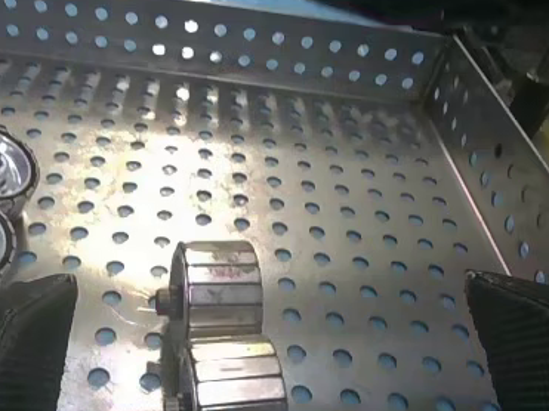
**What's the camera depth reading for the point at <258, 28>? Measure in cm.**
29.4 cm

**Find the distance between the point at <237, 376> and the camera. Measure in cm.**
13.0 cm

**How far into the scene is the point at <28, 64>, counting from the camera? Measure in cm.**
27.8 cm

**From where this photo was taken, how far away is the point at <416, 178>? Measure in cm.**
27.3 cm

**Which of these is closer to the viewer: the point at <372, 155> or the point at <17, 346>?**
the point at <17, 346>

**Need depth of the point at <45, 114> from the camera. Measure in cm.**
24.9 cm

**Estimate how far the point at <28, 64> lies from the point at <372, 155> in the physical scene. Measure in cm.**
17.2 cm

